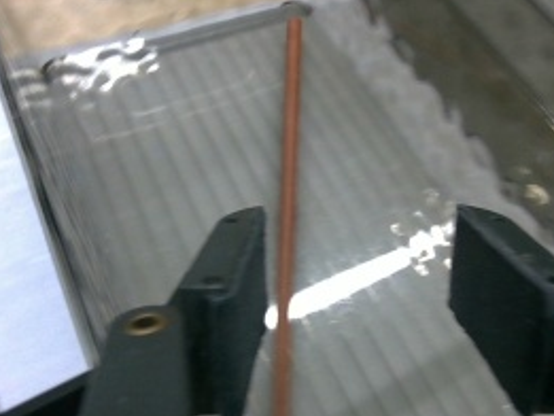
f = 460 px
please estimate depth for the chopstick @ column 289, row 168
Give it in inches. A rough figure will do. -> 9 inches
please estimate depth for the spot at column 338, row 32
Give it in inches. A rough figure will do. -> 10 inches
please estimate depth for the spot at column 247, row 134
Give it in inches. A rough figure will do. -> 9 inches
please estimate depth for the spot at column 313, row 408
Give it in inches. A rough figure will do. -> 7 inches
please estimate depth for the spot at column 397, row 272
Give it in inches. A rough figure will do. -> 8 inches
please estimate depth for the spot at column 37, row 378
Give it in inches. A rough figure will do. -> 7 inches
